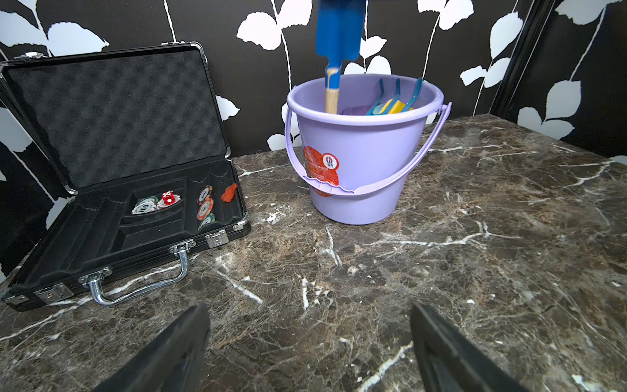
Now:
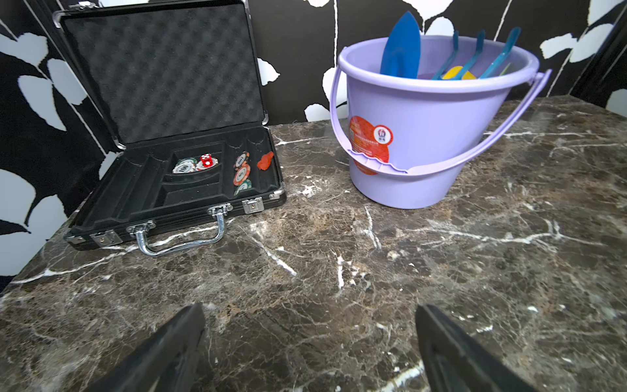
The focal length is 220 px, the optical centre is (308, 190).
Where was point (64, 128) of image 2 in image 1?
[4, 178]
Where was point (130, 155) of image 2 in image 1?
[83, 200]
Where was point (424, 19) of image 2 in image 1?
[364, 57]
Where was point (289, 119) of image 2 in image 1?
[252, 149]
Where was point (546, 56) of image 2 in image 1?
[466, 83]
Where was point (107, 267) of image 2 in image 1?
[55, 326]
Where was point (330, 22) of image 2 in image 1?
[283, 62]
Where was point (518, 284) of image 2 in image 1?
[458, 281]
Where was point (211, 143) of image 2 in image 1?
[172, 180]
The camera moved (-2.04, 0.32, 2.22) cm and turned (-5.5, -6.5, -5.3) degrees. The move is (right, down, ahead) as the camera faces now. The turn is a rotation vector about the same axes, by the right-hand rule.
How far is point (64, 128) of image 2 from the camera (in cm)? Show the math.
In image 1: (4, 178)
Lens distortion: small
Corrected for the turn = (4, 178) rotated by (5.5, 6.5, 5.3) degrees = (66, 136)
Shift in y = 136 - 128 = 8 px, too small to triangulate
Depth by eye ~ 41.3 cm
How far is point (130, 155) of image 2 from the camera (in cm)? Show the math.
In image 1: (83, 200)
Lens distortion: small
Corrected for the turn = (83, 200) rotated by (5.5, 6.5, 5.3) degrees = (129, 161)
Shift in y = 161 - 155 = 6 px, too small to triangulate
Depth by eye ~ 42.4 cm
